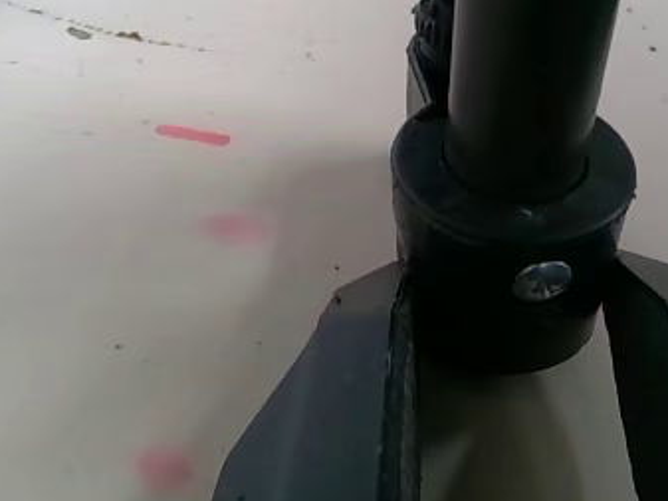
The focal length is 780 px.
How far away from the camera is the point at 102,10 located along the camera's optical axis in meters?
0.142

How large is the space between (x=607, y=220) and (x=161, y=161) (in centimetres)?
7.0

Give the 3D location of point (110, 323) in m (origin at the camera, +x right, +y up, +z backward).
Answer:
(-0.028, -0.009, -0.105)

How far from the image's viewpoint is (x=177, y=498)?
93mm

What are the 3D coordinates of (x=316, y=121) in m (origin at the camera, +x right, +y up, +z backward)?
(-0.003, 0.021, -0.128)

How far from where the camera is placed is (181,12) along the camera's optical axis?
0.143m

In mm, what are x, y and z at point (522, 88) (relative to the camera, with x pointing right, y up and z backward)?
(17, 15, -70)

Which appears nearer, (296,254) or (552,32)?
(552,32)

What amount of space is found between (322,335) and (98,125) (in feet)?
0.215

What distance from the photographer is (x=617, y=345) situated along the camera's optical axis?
3.39 inches

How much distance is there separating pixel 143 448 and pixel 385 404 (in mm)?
40

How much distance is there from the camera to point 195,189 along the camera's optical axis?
11.9cm

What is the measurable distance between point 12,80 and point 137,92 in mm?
20

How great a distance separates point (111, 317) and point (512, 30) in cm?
6.5

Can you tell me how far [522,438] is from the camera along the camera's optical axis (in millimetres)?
97

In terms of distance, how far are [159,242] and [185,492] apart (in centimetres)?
3.5

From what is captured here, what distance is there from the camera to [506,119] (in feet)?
0.240

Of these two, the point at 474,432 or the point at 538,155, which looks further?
the point at 474,432

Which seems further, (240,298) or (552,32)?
(240,298)

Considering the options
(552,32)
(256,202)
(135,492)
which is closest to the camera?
(552,32)

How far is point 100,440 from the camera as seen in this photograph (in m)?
0.096

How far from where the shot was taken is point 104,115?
127 mm

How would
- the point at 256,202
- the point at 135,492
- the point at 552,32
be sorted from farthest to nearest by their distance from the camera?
the point at 256,202 → the point at 135,492 → the point at 552,32
